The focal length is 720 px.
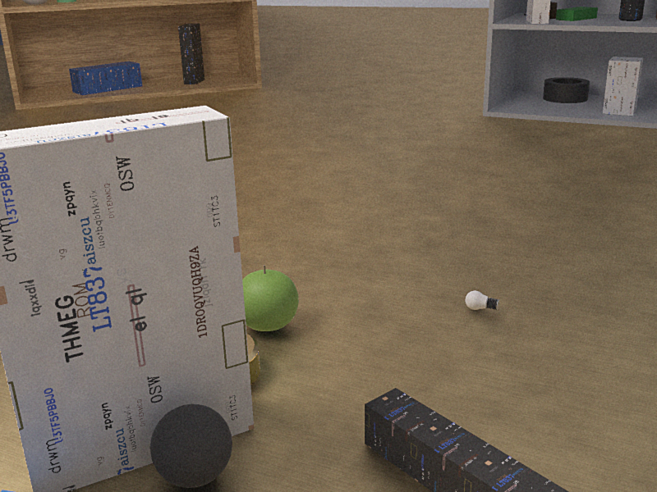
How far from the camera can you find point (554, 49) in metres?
1.989

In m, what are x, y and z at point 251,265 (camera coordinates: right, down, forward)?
(-0.108, 0.027, 1.013)

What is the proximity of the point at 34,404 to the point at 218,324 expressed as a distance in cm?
15.5

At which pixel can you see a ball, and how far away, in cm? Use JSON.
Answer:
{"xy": [190, 445], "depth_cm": 56.6}

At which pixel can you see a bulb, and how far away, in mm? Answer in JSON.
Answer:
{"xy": [481, 301], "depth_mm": 861}

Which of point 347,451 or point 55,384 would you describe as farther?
point 347,451

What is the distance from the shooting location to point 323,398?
711 mm

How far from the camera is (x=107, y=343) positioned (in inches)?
22.44

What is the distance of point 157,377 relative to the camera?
1.974ft

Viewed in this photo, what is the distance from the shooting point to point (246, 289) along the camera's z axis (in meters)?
0.809

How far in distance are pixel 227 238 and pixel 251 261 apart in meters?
0.435

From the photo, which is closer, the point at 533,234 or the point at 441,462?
the point at 441,462

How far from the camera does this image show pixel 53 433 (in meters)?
0.573

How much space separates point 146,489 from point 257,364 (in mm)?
179

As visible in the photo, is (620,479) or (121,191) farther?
(620,479)

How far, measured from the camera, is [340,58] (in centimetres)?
281.4

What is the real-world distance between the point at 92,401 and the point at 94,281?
0.340 feet

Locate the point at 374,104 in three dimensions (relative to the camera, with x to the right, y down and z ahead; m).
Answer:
(0.126, -0.391, 1.999)

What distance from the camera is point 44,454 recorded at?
0.576 metres
